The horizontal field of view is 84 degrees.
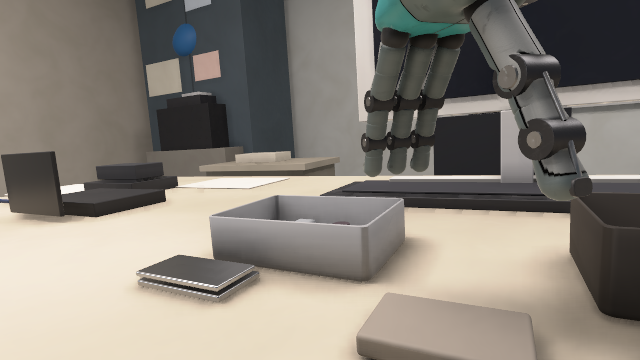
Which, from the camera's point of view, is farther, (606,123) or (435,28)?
(606,123)

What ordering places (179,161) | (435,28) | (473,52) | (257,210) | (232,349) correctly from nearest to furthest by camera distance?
(435,28), (232,349), (257,210), (473,52), (179,161)

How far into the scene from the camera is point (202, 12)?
3023 millimetres

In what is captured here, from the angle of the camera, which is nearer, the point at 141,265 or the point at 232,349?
the point at 232,349

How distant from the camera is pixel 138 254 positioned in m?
0.422

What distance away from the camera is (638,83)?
53.1 centimetres

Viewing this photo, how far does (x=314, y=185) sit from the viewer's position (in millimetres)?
919

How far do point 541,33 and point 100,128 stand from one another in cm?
351.6

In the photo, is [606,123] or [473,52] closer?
[473,52]

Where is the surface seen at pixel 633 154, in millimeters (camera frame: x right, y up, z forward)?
(2154, 175, 2428)

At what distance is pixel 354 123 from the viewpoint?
332.6 cm

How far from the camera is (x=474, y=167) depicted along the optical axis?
65.90 inches

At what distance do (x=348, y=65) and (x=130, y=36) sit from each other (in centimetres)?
214.4

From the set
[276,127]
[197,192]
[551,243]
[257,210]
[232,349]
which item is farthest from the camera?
[276,127]

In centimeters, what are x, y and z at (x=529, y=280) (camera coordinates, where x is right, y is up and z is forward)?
(17.0, -8.1, 28.6)

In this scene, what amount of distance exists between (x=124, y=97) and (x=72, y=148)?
698 millimetres

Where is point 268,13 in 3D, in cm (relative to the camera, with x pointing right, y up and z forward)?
(-46.3, 149.7, 317.6)

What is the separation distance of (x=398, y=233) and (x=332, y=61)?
10.458 feet

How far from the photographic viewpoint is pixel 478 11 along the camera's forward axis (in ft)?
0.514

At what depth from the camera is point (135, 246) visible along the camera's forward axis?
457 mm

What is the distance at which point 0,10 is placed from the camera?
2.555 metres

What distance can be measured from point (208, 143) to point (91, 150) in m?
1.115

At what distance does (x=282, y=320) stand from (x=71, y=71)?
3.567 meters
